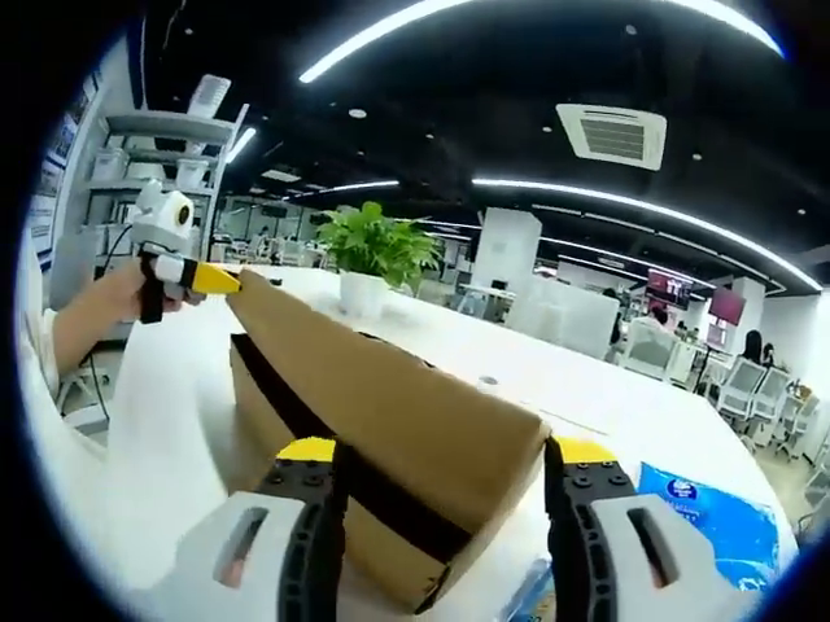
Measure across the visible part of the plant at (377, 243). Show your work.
Actual size ~ 16.5 cm
Opposite edges: (368, 274), (386, 218)
Size in the image = sqrt((386 - 368)**2 + (274 - 218)**2) = 59 px
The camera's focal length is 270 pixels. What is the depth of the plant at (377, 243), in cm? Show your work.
Distance from the camera = focal length * actual size / size in the image = 270 * 16.5 / 59 = 75.5 cm
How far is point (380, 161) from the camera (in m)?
3.994
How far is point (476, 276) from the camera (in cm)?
553.5
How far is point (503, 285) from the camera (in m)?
5.476
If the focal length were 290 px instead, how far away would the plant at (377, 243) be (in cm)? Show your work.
Distance from the camera = focal length * actual size / size in the image = 290 * 16.5 / 59 = 81.1 cm
